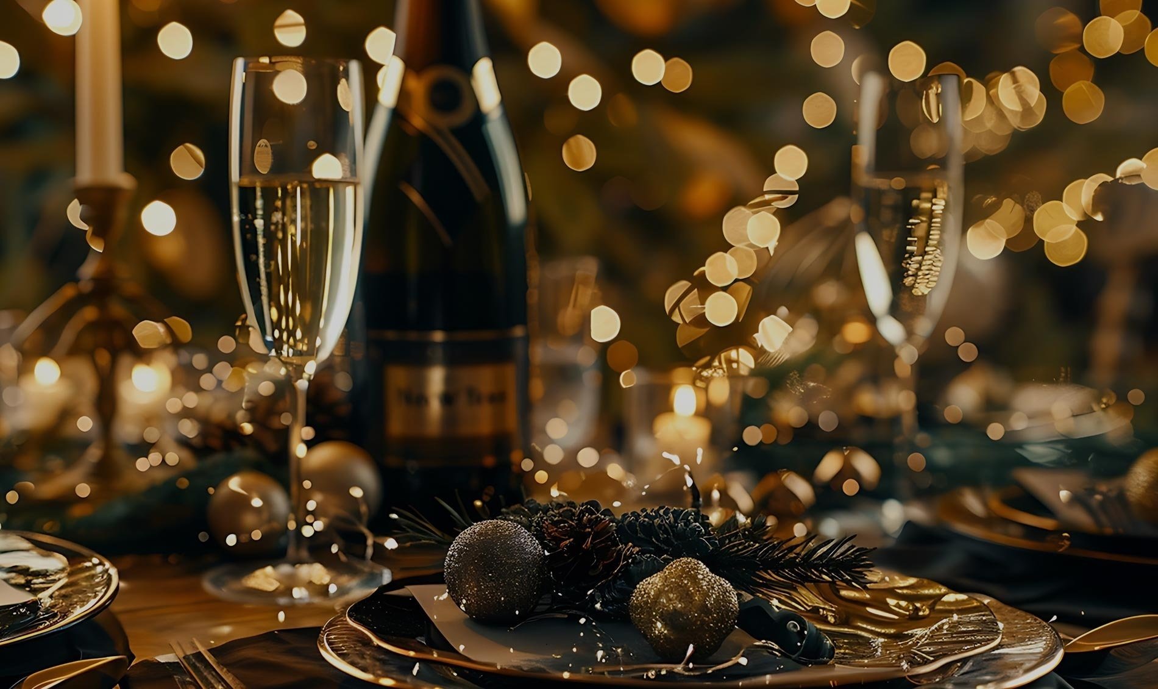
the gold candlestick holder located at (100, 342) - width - 98 mm
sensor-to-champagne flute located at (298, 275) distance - 803 mm
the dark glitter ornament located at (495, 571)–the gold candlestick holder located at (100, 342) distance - 440 mm
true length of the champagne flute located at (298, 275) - 246 mm
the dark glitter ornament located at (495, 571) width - 36 mm
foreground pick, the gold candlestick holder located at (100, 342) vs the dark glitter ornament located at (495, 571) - the dark glitter ornament
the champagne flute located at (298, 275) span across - 52 mm
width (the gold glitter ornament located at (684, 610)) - 36 mm
